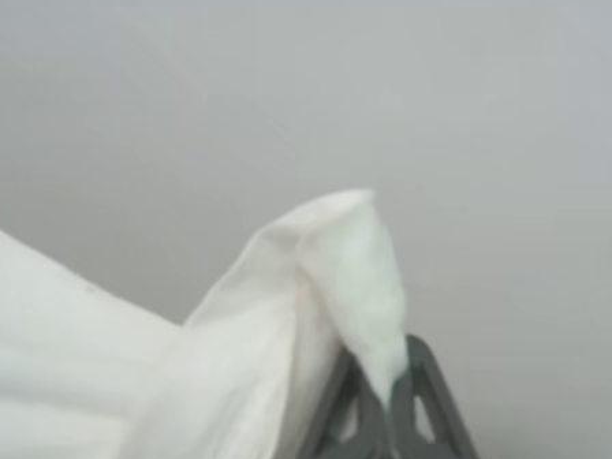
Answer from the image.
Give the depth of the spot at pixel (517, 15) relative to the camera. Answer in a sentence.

It's about 36.2 cm away.

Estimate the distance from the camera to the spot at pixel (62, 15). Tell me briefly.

Looks like 37.3 cm.

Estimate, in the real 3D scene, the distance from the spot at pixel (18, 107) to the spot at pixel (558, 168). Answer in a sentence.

I get 31.5 cm.

